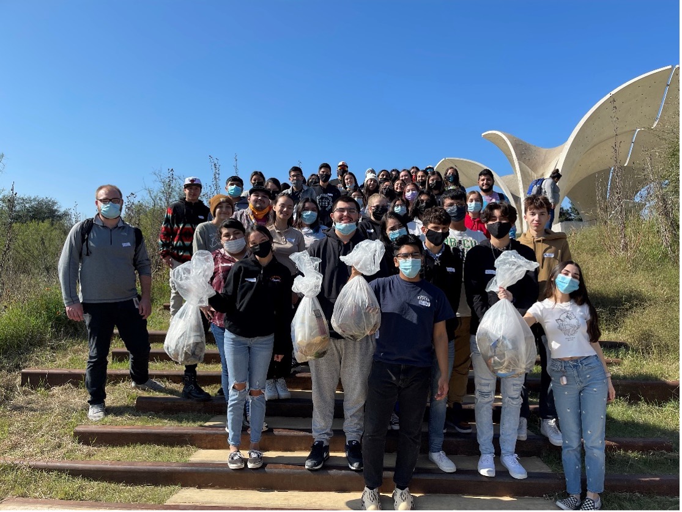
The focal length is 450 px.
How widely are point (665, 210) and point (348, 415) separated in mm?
9309

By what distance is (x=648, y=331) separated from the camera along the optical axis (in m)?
6.55

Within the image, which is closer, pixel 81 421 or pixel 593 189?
pixel 81 421

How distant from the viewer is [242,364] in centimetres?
370

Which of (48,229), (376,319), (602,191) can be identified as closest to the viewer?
(376,319)

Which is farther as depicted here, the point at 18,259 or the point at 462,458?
the point at 18,259

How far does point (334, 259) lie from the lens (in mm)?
3738

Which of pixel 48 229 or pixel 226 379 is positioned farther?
pixel 48 229

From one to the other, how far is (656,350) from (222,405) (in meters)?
5.84

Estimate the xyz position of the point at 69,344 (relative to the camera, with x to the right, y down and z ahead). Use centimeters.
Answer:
(-417, 136, 686)

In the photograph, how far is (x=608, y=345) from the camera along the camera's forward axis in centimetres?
647

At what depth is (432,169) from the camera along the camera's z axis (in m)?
8.98

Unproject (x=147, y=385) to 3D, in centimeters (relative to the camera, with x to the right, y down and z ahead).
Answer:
(-231, 155, 534)

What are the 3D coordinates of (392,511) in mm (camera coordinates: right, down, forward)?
(383, 1904, 3324)

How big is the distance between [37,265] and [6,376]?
10.7 m

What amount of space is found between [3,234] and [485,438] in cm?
1488

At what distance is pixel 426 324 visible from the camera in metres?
3.28

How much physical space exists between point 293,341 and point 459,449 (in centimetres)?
199

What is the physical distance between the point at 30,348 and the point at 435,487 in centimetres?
609

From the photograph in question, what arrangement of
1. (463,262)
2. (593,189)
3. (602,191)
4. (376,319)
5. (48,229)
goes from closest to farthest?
(376,319) < (463,262) < (602,191) < (48,229) < (593,189)

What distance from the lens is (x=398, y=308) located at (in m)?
3.30

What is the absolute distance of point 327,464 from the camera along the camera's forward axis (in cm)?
382

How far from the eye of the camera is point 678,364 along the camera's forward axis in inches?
231
